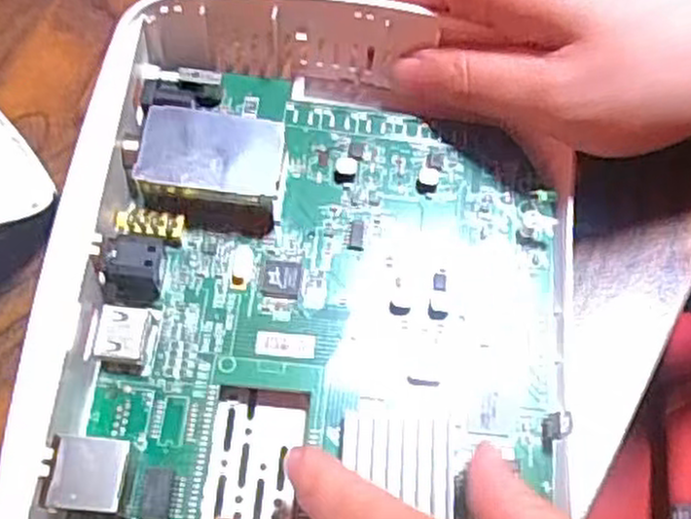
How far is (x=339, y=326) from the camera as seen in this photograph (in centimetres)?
20.9

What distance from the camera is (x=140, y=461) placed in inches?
7.55

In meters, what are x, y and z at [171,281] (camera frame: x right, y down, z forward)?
(-0.046, 0.007, 0.213)

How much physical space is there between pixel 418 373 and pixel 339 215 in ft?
0.169

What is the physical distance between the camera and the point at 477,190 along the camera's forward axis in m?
0.227

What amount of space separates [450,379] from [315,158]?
0.077 meters

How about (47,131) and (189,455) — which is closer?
(189,455)

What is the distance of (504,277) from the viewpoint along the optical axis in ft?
0.715

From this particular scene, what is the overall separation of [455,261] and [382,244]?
21 mm

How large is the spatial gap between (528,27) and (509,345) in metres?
0.086

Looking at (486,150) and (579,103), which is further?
(486,150)

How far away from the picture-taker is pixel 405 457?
19.4 cm

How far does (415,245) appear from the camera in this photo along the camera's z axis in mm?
220

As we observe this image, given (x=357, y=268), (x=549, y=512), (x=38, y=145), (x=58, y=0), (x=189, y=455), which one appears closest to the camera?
(x=549, y=512)

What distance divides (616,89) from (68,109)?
0.192m

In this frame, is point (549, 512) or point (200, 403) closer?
point (549, 512)

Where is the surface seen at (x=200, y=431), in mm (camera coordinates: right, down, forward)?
(-36, 44, 196)

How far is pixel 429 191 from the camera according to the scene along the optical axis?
22.7 cm

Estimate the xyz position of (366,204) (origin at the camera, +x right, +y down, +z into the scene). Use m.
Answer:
(0.007, -0.015, 0.225)

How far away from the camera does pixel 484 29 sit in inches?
8.70

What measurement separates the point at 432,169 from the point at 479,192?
0.050ft

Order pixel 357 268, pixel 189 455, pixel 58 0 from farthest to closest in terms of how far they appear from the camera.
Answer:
pixel 58 0 > pixel 357 268 > pixel 189 455

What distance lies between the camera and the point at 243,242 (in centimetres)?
21.9
